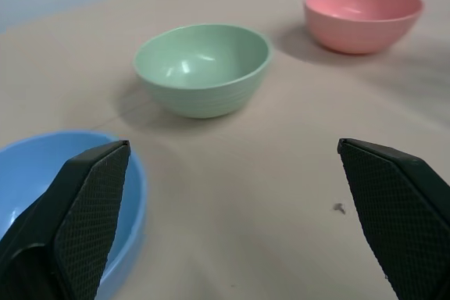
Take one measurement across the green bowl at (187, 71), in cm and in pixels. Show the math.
Physical size ≈ 12.2 cm
Endpoints: (136, 71), (264, 71)
Size in pixels = 264 - 136 = 128 px
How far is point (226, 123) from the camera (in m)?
0.30
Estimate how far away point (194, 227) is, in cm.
21.6
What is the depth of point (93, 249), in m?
0.07
